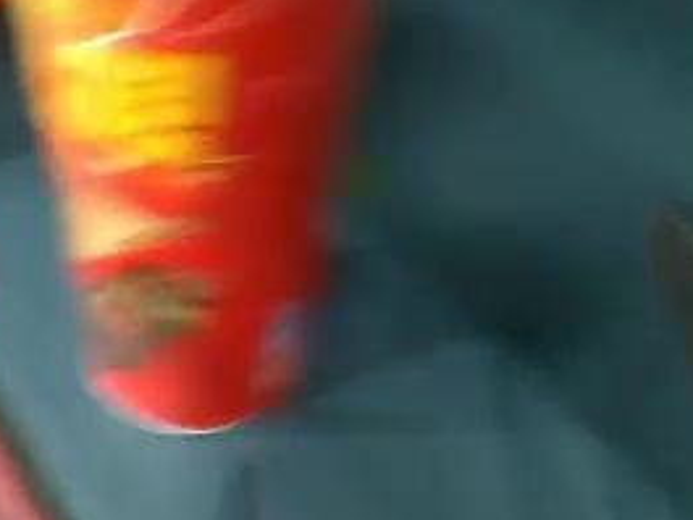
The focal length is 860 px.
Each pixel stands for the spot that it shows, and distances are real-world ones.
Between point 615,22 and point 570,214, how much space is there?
0.090 metres

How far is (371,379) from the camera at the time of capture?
272mm

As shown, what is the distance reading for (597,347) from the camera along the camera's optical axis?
29.3 centimetres

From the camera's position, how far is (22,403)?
0.249 metres

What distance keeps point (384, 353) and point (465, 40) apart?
0.163 meters

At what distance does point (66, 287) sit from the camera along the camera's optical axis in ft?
0.899

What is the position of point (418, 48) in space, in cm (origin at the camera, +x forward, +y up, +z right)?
(37.2, 9.0, 3.0)

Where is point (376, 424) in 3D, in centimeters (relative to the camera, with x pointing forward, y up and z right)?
(26.3, -4.9, 0.8)

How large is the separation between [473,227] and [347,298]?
58 millimetres

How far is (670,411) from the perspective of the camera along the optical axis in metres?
0.282

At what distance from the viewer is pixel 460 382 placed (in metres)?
0.277

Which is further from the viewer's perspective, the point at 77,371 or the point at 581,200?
the point at 581,200

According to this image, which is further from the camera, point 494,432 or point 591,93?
point 591,93

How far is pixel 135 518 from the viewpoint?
0.233m

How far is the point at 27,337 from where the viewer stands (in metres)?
0.261

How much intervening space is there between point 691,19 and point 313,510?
0.236 metres

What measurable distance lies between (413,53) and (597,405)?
167mm

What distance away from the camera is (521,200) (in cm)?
33.0

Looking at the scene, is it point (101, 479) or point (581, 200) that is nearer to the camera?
point (101, 479)

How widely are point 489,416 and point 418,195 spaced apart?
0.090 meters

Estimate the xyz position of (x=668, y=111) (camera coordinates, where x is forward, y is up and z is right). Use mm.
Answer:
(361, 60, 128)
